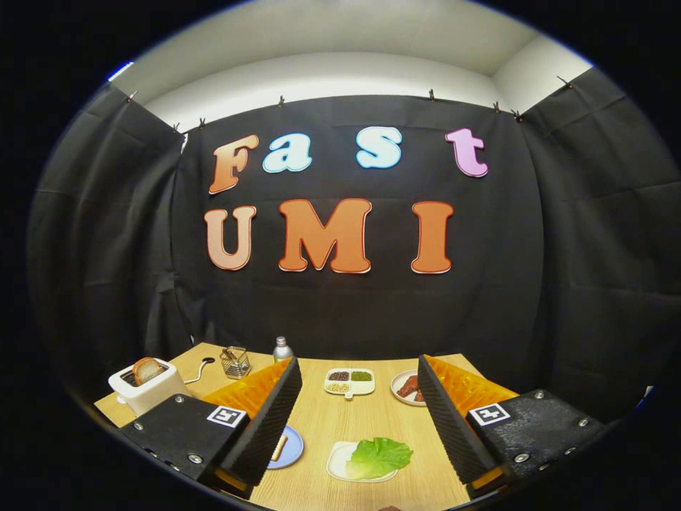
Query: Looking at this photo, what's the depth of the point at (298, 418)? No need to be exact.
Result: 45 centimeters
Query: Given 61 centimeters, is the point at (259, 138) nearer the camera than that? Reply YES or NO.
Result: NO
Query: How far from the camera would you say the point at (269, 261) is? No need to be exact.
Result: 96 centimeters
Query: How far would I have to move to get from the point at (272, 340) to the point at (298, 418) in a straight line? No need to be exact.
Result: 54 centimeters
